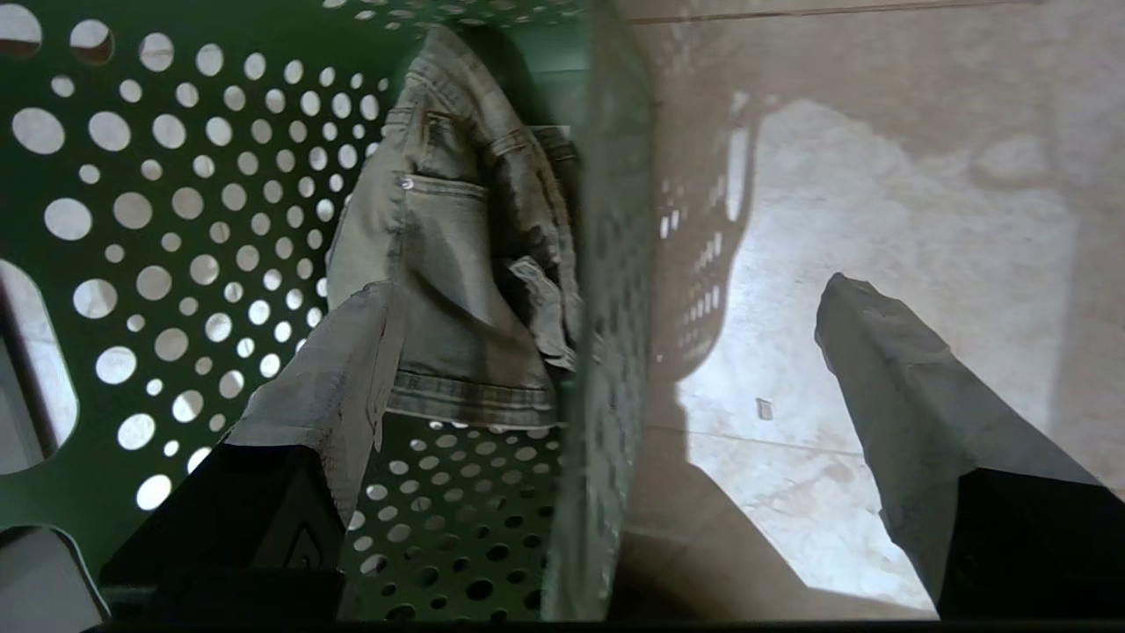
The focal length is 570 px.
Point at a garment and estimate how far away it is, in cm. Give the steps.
Pixel: (454, 218)
Edges: (438, 419), (484, 66)
Size in pixels = √((484 - 438)² + (419 - 66)²) = 356 px
Physical size ≈ 25.5 cm
Depth = focal length × physical size / size in pixels = 570 × 25.5 / 356 = 40.8 cm
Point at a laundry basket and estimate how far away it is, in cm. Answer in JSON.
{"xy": [193, 108], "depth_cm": 32.9}
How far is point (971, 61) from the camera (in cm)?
37.5
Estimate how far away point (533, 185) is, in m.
0.415
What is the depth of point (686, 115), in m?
0.433
